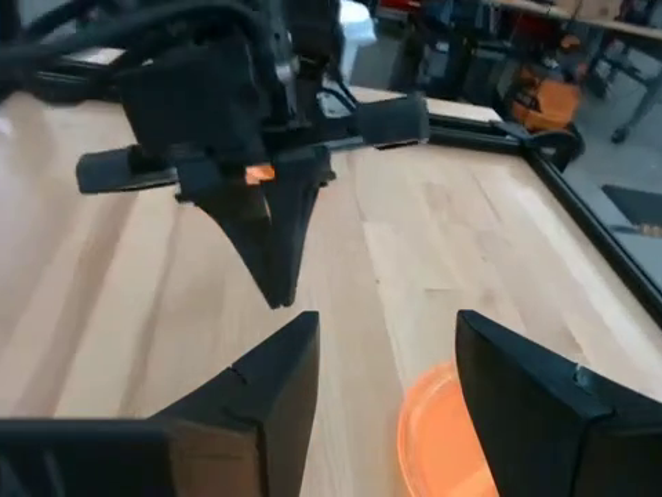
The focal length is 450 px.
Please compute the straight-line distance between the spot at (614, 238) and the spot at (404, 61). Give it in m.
around 2.667m

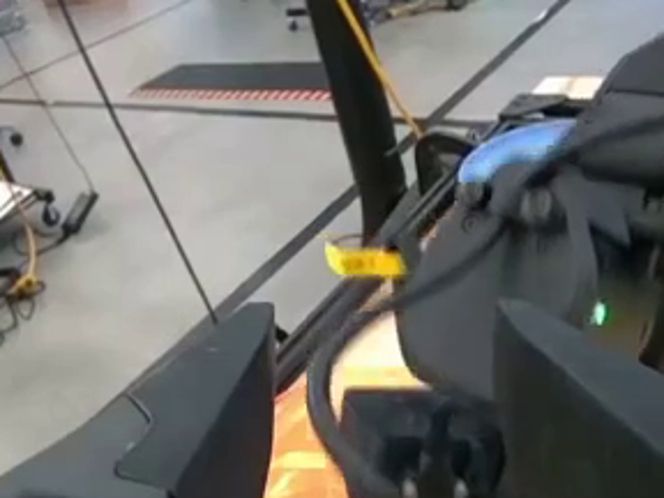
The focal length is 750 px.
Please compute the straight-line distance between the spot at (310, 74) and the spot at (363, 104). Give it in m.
around 2.321m

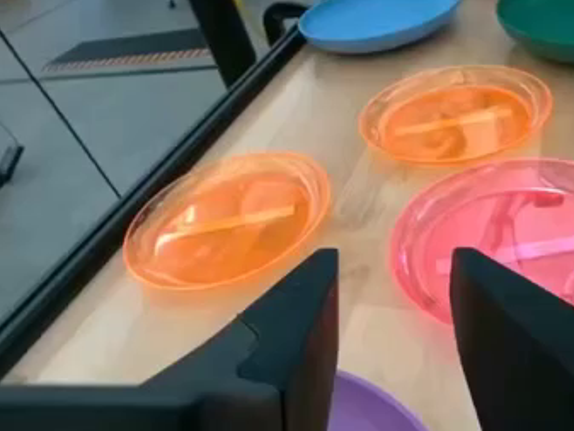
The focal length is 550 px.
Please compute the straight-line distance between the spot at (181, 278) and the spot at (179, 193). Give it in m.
around 0.107m

